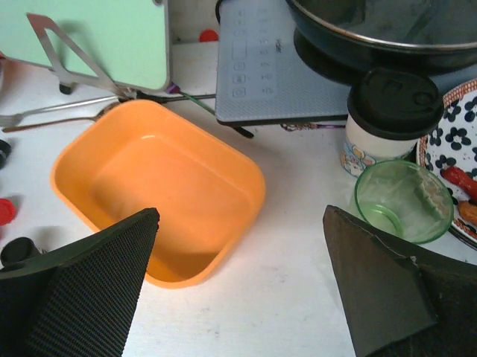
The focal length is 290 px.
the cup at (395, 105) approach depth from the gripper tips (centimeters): 14.5
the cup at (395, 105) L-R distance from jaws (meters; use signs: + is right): +0.149
